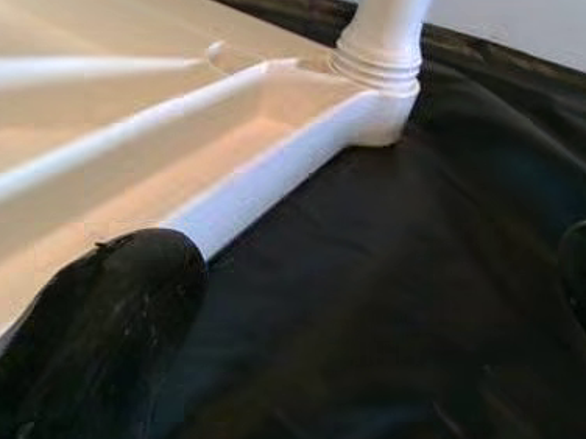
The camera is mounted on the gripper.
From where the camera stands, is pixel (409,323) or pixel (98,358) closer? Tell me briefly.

Should be pixel (98,358).

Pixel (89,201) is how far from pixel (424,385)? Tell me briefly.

Around 5.4 inches.

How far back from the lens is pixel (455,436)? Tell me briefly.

It's about 7.5 inches away.

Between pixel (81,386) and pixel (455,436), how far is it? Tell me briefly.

6.0 inches

